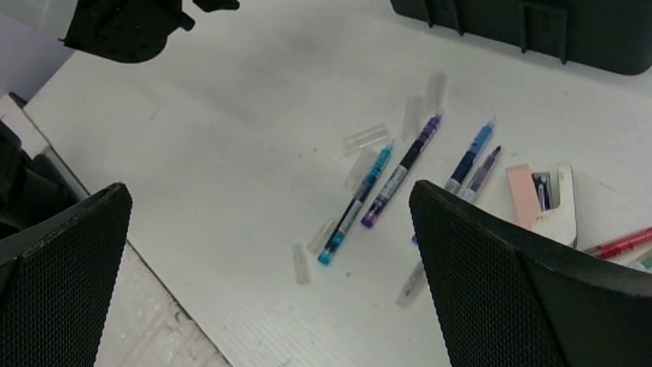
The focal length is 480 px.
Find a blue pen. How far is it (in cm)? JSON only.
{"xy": [355, 207], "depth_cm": 39.6}
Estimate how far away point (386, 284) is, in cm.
35.8
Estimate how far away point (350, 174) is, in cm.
41.4
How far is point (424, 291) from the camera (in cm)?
34.4
